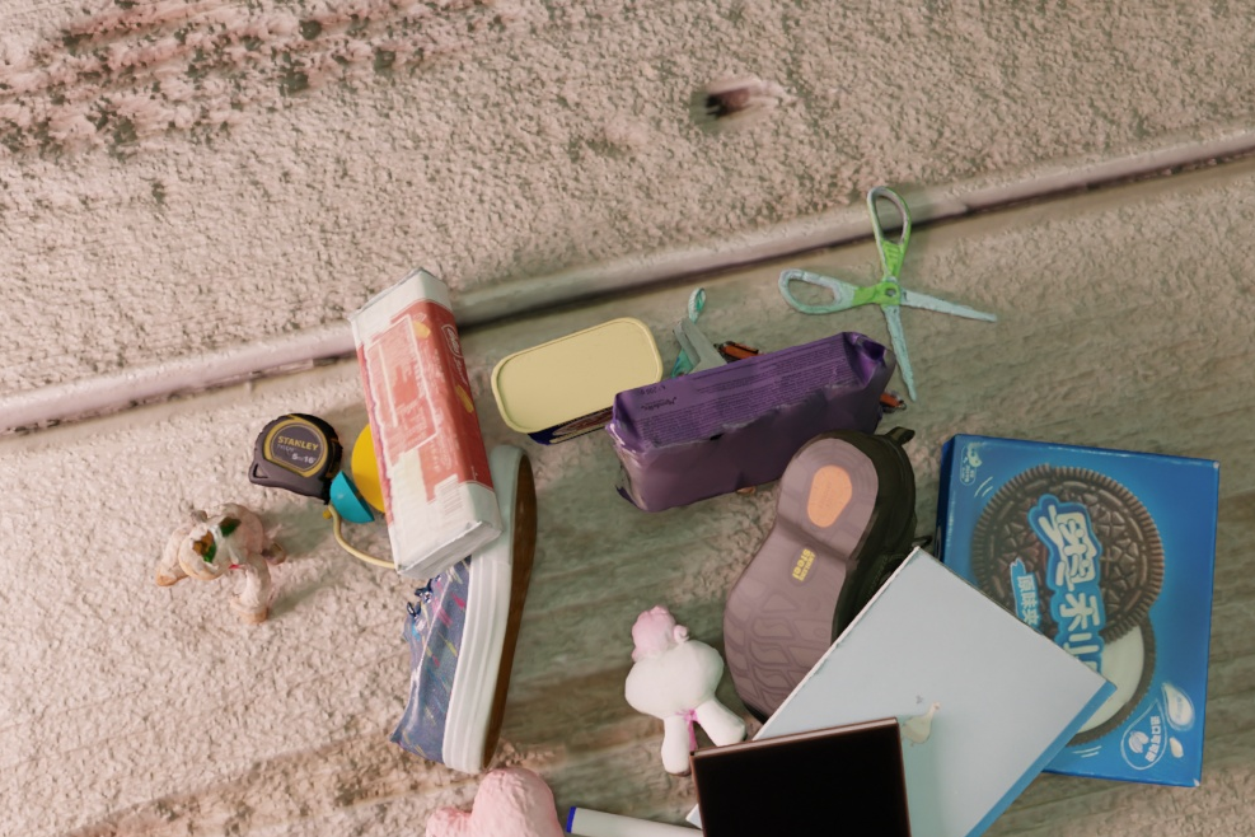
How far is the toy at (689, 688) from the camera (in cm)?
85.0
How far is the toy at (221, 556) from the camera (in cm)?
82.8
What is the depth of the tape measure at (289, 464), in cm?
86.8
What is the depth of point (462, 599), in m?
0.796
